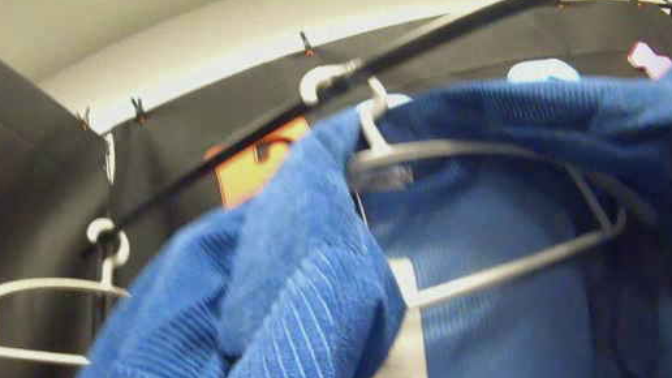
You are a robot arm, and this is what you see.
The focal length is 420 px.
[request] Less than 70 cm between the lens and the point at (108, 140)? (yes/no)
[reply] no
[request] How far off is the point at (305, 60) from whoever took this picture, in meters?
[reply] 1.097 m
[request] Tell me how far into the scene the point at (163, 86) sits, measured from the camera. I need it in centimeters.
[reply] 122.9 cm
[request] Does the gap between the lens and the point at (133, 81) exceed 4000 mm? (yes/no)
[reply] no
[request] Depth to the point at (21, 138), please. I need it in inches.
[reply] 30.2 in
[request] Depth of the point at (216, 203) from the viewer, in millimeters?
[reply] 930 mm
